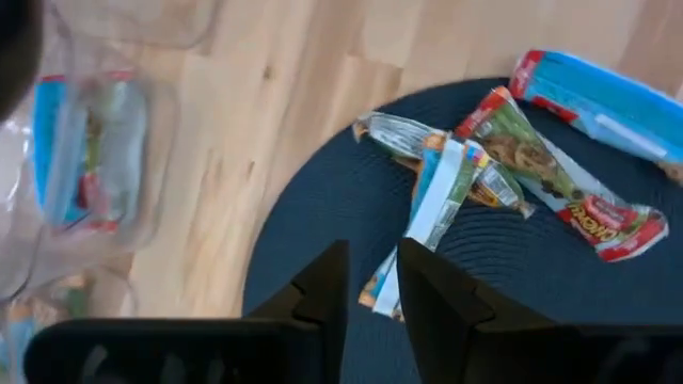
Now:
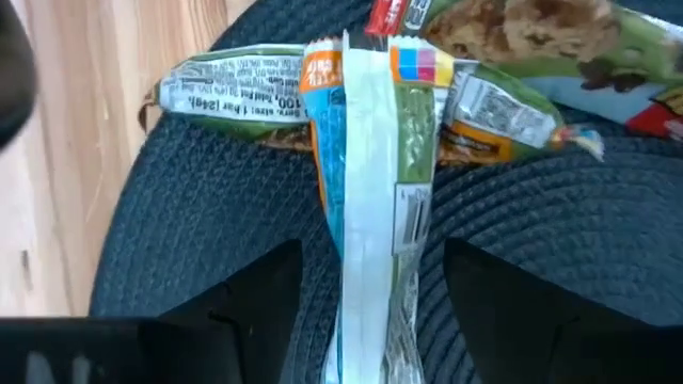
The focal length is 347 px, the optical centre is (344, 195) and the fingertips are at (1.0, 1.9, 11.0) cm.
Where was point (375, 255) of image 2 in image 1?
[430, 220]
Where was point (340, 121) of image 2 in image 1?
[435, 164]
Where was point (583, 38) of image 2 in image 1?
[544, 170]
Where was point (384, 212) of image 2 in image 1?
[437, 208]
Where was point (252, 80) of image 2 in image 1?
[405, 134]
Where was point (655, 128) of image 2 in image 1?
[566, 219]
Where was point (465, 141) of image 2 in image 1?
[481, 192]
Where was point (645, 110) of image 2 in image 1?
[563, 209]
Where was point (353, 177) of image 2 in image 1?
[434, 187]
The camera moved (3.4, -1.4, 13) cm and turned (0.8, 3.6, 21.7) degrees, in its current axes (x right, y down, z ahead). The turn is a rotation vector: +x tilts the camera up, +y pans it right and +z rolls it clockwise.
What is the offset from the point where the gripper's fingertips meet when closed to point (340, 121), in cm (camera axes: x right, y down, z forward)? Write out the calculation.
Same point in image 1: (435, 164)
Lens distortion: small
Without the rotation = (435, 164) rotated by (-0.8, -3.6, -21.7) degrees = (396, 142)
Parallax in x = 396 - 340 = 56 px
Pixels from centre = 396 - 344 = 52 px
Depth = (focal length · move right - pixels from centre · move ahead) / parallax = (347 · 3.4 - 52 · 13) / 56 = (1179.8 - 676) / 56 = 503.8 / 56 = 9.0 cm
Right of the camera = (x - centre x) · depth / focal length = (340 - 344) · 9.0 / 347 = -0.1 cm
Down from the camera = (y - centre y) · depth / focal length = (121 - 195) · 9.0 / 347 = -1.9 cm
Offset = (right, down, depth) - fingertips = (-0.1, -1.9, 9.0) - (1.0, 1.9, 11.0) = (-1.1, -3.8, -2.0) cm
Would closing now pinch that exact spot? no
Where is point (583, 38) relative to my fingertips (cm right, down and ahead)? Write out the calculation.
Same point in image 1: (544, 170)
Lens distortion: small
Without the rotation = (544, 170) rotated by (-0.8, -3.6, -21.7) degrees = (495, 110)
Parallax in x = 495 - 583 = -88 px
Pixels from centre = 495 - 344 = 151 px
Depth = (focal length · move right - pixels from centre · move ahead) / parallax = (347 · 3.4 - 151 · 13) / (-88) = (1179.8 - 1963) / (-88) = -783.2 / (-88) = 8.9 cm
Right of the camera = (x - centre x) · depth / focal length = (583 - 344) · 8.9 / 347 = 6.1 cm
Down from the camera = (y - centre y) · depth / focal length = (38 - 195) · 8.9 / 347 = -4.0 cm
Offset = (right, down, depth) - fingertips = (6.1, -4.0, 8.9) - (1.0, 1.9, 11.0) = (5.1, -5.9, -2.1) cm
Would closing now pinch that exact spot? no
